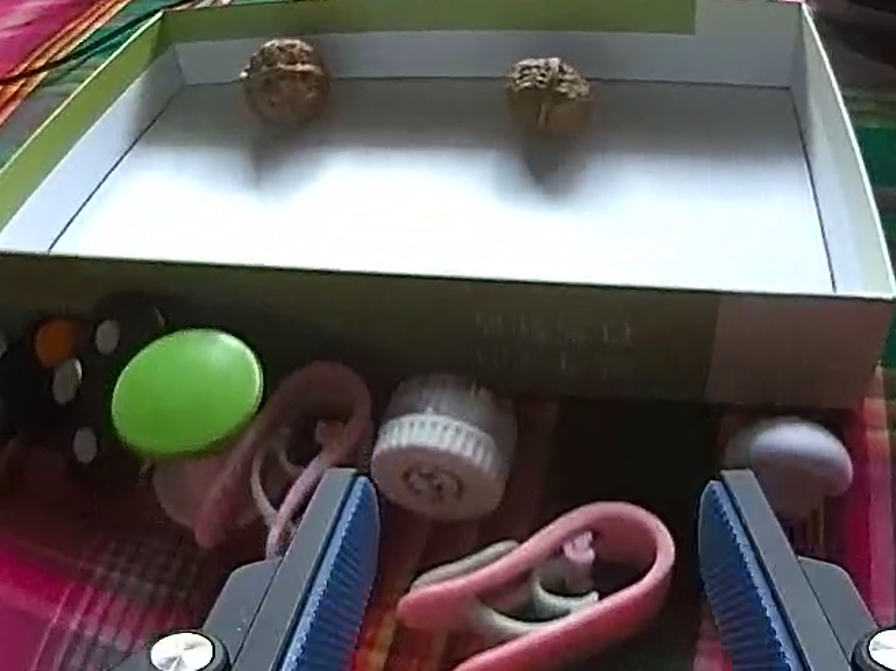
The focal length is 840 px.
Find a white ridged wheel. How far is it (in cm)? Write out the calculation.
Position in the image: (443, 451)
Edges: (376, 432), (511, 466)
Apparent size = sqrt((511 - 376)^2 + (466 - 432)^2) = 139 px
Physical size: about 2.6 cm
Distance from the camera = focal length * physical size / apparent size = 840 * 2.6 / 139 = 15.7 cm
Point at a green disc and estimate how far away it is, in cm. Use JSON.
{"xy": [187, 392], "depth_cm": 15.8}
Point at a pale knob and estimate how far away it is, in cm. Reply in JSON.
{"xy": [790, 451], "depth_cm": 14.9}
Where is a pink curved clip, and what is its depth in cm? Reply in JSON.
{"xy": [552, 594], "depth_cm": 14.5}
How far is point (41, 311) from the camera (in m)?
0.195
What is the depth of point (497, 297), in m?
0.165
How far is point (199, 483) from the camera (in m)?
0.160
